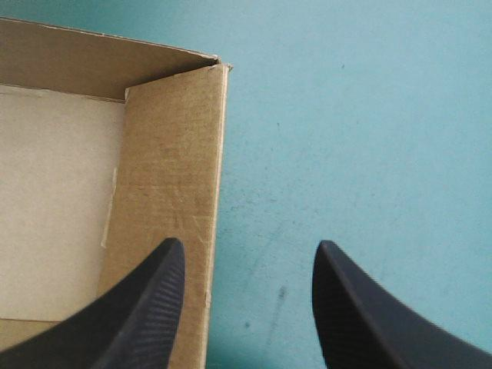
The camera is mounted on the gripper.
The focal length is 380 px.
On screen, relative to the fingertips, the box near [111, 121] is higher.
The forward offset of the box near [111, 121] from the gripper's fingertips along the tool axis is 19 cm.
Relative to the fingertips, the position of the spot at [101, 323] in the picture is lower.
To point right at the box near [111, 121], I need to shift 11 cm to the left and 0 cm up.
